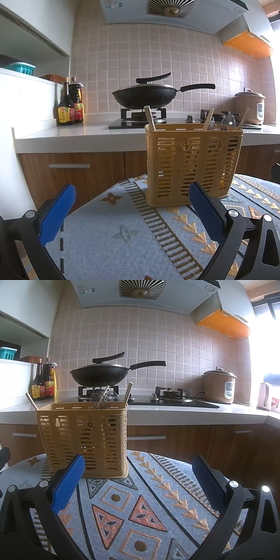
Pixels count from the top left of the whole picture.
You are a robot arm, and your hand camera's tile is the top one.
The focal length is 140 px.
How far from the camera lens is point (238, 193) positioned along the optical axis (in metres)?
0.248

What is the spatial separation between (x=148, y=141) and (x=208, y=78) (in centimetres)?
99.2

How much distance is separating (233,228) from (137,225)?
0.184m

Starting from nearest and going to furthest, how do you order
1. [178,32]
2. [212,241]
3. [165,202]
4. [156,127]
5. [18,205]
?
[212,241] → [165,202] → [156,127] → [18,205] → [178,32]

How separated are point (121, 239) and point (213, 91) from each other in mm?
1118

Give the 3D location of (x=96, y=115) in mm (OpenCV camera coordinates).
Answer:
(-289, -167, 911)

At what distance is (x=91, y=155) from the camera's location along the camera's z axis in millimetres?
386

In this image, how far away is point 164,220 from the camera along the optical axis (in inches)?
8.22

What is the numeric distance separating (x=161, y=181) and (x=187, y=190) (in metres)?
0.056

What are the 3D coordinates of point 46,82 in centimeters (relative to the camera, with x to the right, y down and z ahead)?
(-46.3, -29.4, 55.1)

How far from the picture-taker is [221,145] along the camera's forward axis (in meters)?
0.214

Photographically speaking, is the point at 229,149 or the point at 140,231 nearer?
the point at 140,231

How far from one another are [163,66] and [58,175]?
0.913 m

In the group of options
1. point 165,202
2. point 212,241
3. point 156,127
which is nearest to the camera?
point 212,241

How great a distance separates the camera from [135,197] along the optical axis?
274 mm

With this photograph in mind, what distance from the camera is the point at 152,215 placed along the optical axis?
0.220m

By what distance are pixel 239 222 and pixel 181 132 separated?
16.4cm

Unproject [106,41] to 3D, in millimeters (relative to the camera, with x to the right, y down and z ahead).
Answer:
(-229, -708, 810)

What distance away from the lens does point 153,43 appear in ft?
2.766

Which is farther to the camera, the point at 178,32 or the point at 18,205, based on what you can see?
the point at 178,32

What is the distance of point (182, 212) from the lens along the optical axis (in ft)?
0.732

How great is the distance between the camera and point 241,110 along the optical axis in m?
0.861

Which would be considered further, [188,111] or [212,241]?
[188,111]
